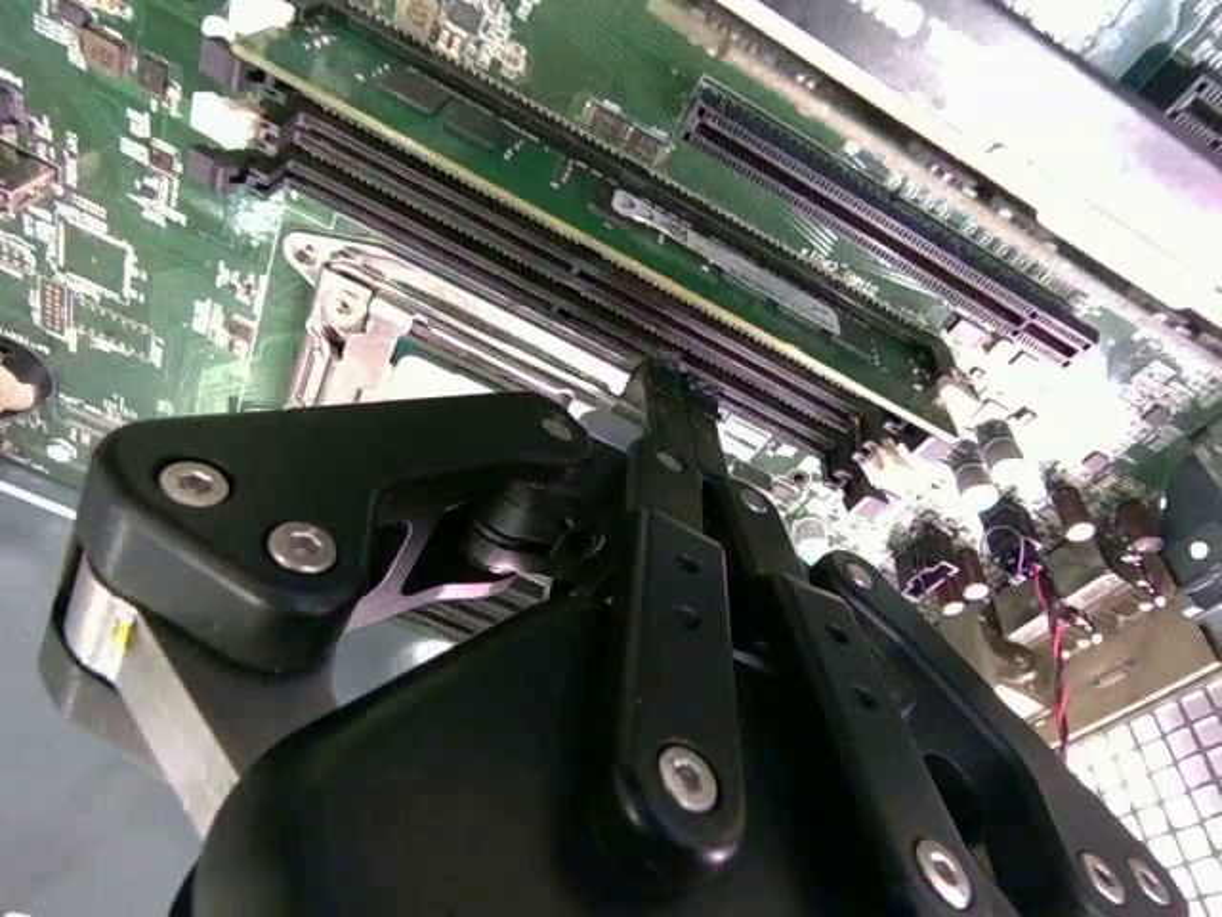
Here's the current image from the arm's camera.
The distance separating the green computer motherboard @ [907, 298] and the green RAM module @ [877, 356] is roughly 2.1 cm.
